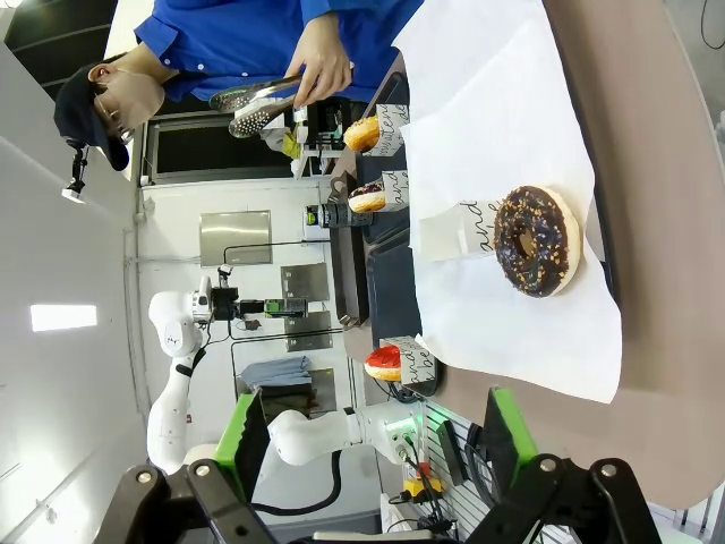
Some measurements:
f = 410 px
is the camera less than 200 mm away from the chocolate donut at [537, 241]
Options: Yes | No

No

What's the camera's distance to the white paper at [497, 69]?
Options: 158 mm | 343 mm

343 mm

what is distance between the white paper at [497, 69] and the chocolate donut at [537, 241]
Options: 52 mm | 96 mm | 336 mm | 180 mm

180 mm

